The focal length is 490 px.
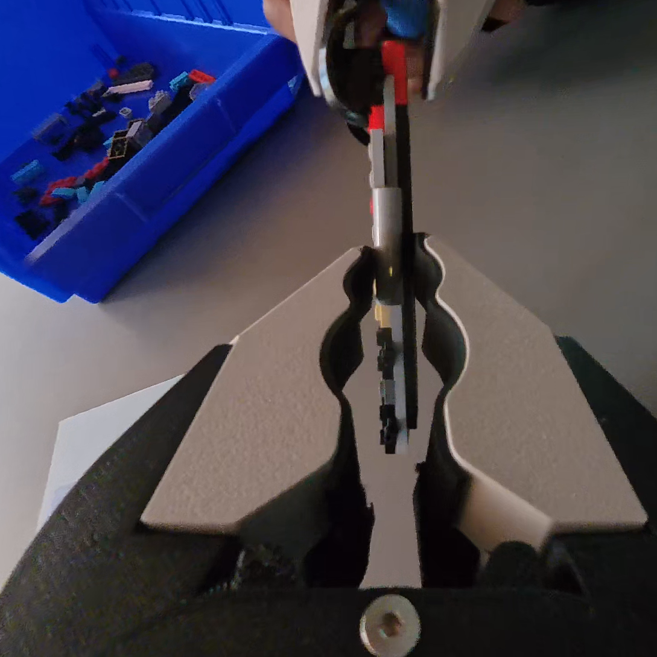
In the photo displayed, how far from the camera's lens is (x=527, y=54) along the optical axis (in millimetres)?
270

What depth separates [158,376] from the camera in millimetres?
259

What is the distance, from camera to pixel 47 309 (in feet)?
1.079

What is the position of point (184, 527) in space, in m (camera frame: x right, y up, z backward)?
(-0.018, -0.026, -0.069)

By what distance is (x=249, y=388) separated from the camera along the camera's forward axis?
0.289ft

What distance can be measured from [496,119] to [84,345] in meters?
0.264

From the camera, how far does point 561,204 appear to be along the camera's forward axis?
210 millimetres

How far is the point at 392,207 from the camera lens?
0.417ft

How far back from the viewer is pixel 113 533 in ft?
0.226

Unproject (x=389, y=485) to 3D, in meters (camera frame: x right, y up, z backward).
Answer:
(0.024, -0.057, -0.182)

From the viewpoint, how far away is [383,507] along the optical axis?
0.179 meters

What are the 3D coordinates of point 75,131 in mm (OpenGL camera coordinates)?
(-209, 169, -433)

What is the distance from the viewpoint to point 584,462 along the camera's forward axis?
0.069 m

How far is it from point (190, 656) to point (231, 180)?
0.305 m
